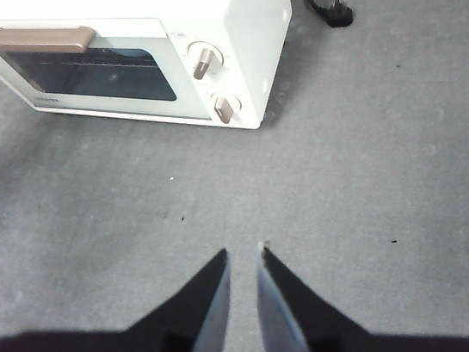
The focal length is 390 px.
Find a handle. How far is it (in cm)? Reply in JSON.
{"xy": [52, 40], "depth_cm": 39.8}
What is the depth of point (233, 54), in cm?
37.7
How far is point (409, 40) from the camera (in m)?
0.53
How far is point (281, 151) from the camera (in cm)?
49.9
